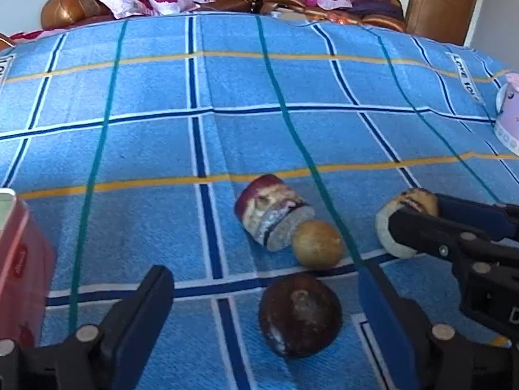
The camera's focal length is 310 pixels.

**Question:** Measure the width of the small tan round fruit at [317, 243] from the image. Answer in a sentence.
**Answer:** The small tan round fruit at [317, 243] is roughly 26 mm across.

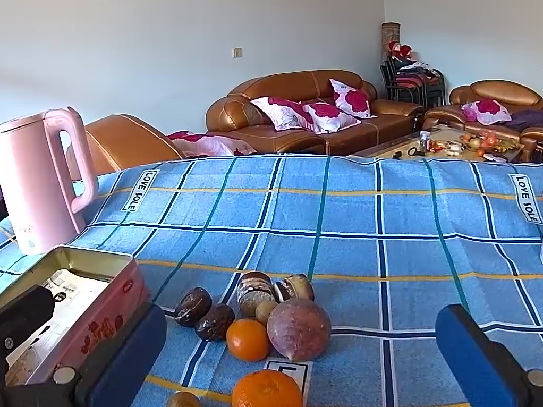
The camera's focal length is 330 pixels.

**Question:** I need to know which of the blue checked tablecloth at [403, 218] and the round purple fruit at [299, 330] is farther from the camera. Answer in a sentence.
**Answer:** Out of the blue checked tablecloth at [403, 218] and the round purple fruit at [299, 330], the one further from the camera is the blue checked tablecloth.

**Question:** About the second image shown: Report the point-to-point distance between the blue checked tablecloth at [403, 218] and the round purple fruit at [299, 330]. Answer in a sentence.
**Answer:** The blue checked tablecloth at [403, 218] and the round purple fruit at [299, 330] sit about 248 mm from each other.

